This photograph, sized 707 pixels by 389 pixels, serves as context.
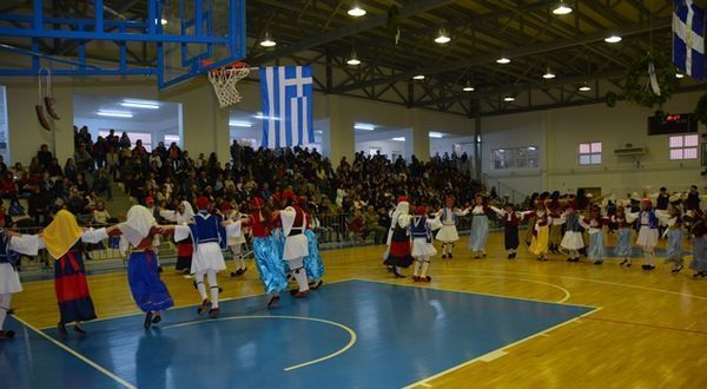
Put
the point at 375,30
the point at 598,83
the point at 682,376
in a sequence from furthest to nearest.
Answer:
the point at 598,83 > the point at 375,30 > the point at 682,376

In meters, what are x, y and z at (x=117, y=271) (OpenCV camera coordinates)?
(-6.08, 1.99, 14.48)

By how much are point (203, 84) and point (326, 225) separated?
8480 mm

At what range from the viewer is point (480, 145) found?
126 ft

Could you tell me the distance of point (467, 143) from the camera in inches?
1550

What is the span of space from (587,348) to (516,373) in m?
1.41

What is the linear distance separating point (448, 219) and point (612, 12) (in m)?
9.96

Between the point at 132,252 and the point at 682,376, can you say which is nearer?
the point at 682,376

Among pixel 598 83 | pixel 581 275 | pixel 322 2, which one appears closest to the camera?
pixel 581 275

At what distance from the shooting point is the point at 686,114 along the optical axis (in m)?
29.4

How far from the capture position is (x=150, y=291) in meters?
8.11

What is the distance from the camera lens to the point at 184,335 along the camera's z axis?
770 centimetres

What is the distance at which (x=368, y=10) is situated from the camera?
64.6ft

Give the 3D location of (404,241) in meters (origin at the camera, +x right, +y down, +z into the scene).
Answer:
(1.12, 1.02, 12.33)

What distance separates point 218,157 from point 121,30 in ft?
40.2

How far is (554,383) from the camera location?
18.2 feet

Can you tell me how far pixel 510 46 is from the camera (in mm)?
25359

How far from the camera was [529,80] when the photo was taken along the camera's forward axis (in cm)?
3170

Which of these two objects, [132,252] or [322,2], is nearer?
[132,252]

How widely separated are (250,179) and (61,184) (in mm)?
6809

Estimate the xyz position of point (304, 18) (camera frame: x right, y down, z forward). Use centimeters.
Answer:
(-190, -683, 2180)

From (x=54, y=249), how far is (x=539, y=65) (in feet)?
90.3

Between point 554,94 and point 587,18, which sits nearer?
point 587,18
